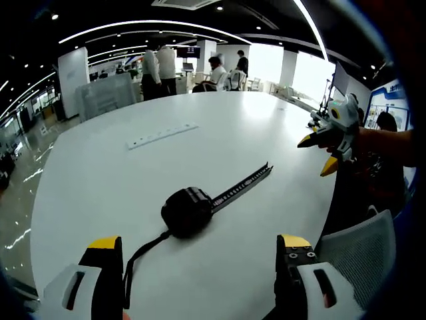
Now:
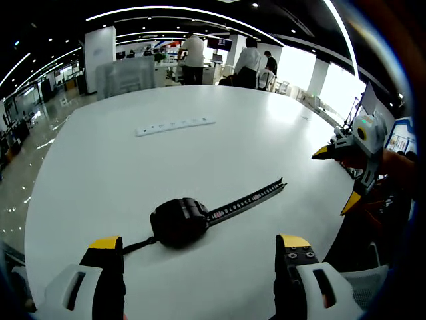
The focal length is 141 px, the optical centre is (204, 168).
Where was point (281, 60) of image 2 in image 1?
[251, 58]
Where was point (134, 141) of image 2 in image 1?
[127, 153]
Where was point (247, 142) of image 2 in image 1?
[230, 138]
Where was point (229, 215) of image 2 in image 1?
[228, 200]
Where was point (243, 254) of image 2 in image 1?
[249, 232]
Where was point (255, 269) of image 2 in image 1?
[264, 243]
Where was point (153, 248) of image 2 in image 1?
[167, 242]
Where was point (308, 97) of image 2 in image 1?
[281, 89]
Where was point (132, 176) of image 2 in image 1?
[132, 184]
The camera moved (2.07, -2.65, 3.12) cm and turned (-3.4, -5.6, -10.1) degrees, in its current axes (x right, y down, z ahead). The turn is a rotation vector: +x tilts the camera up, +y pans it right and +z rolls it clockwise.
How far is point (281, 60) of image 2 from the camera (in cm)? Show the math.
Same point in image 1: (251, 58)
Lens distortion: too large to triangulate
Depth ≈ 319.7 cm
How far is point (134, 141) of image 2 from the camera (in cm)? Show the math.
Same point in image 1: (127, 153)
Lens distortion: too large to triangulate
Depth ≈ 38.6 cm
